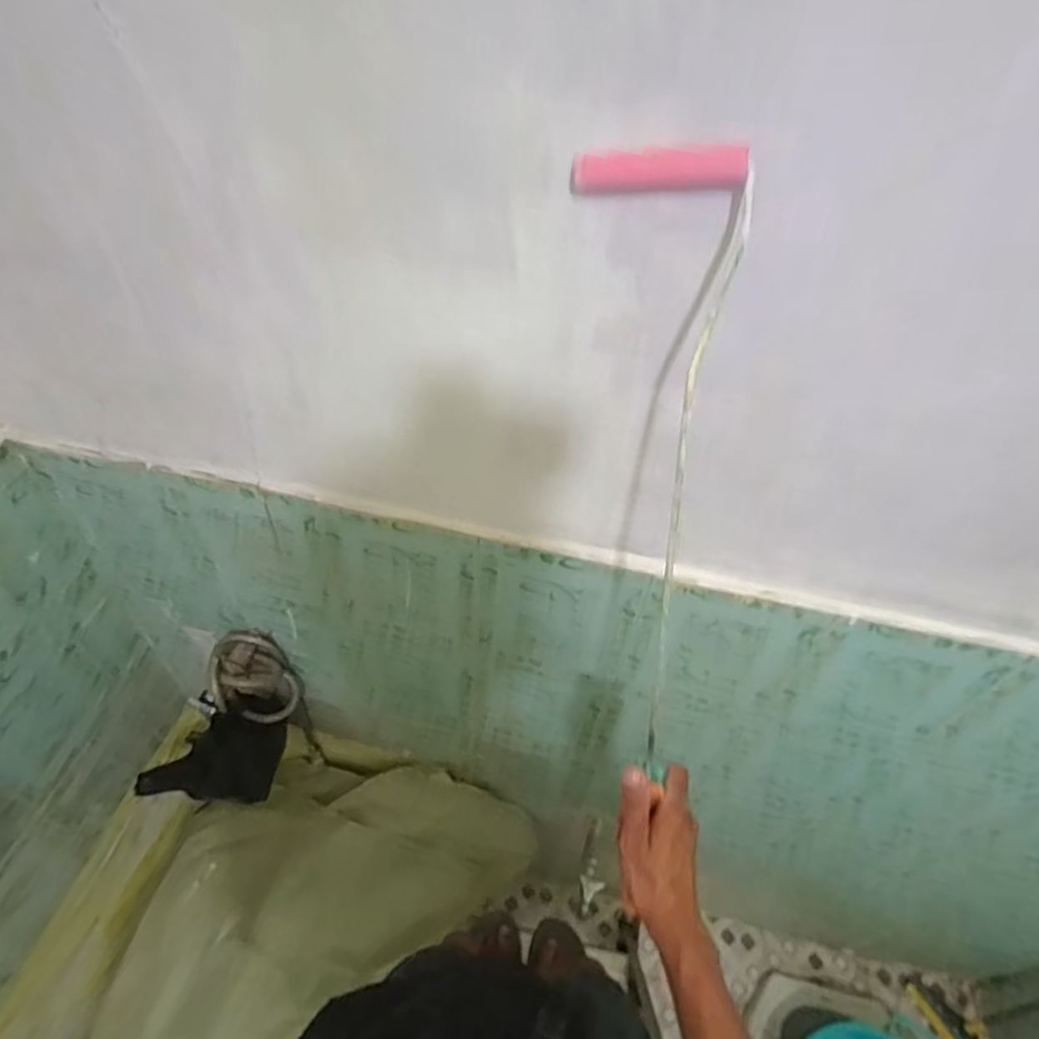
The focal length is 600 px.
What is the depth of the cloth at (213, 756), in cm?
102.7
